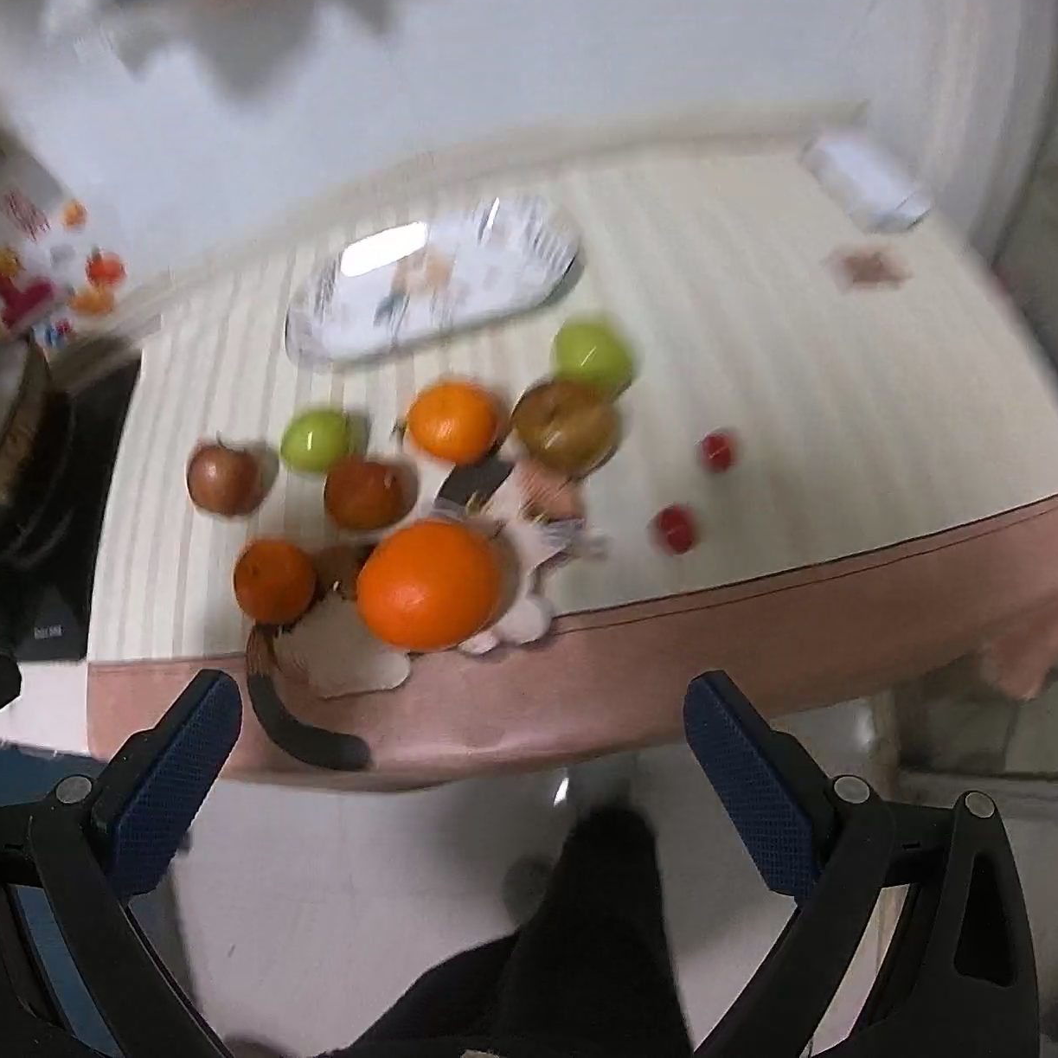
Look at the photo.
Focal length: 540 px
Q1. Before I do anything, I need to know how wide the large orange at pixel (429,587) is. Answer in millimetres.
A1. That'd be about 84 millimetres.

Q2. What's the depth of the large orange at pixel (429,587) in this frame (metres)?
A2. Roughly 0.289 metres from the viewpoint.

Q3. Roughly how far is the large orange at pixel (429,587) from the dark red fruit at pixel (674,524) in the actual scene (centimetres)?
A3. It's about 15.2 centimetres.

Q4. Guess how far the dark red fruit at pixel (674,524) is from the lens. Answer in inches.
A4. That's 12.1 inches.

